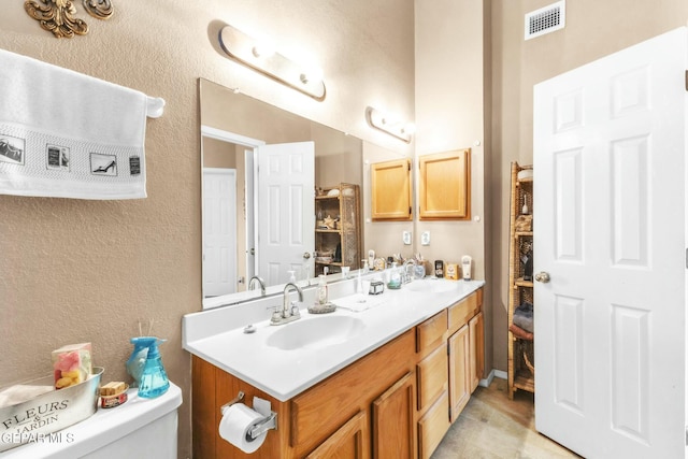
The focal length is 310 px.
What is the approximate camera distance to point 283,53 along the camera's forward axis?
1.53 m

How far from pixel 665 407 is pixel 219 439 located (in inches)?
74.2

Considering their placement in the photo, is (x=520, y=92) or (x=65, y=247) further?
(x=520, y=92)

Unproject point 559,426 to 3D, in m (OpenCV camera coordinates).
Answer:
(1.20, 1.10, 1.74)

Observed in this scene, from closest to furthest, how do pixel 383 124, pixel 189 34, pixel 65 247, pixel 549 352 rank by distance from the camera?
pixel 65 247, pixel 189 34, pixel 549 352, pixel 383 124

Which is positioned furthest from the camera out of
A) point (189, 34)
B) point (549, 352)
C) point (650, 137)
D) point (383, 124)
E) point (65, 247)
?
point (383, 124)

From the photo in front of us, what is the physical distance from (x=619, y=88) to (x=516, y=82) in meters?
1.01

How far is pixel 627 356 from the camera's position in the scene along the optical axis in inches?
58.7

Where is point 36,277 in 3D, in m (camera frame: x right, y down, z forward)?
(-0.85, 0.13, 0.86)

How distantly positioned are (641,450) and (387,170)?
2061 millimetres

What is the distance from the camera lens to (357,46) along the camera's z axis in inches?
80.2

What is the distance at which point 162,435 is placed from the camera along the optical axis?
891 mm

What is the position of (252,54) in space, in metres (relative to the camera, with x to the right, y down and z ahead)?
(-0.40, -0.77, 1.37)

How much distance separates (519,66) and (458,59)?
45 centimetres

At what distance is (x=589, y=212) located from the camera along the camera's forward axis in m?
1.59

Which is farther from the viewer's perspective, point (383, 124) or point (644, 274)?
point (383, 124)

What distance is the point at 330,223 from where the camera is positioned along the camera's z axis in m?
1.86

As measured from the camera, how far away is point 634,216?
145 cm

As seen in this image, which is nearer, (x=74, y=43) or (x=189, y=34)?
(x=74, y=43)

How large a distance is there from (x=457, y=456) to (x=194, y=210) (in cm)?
182

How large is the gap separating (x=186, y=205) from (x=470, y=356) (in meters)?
1.91

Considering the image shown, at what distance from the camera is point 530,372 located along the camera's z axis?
90.8 inches

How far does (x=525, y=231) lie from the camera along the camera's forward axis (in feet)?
6.97
